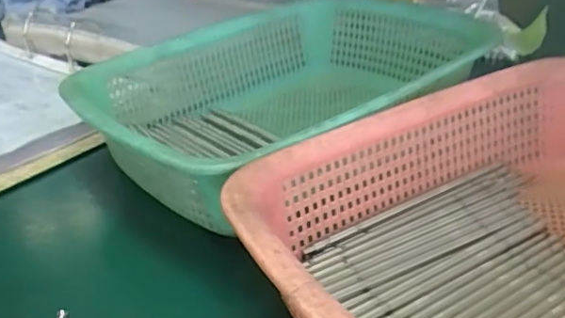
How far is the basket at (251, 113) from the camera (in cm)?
45.3
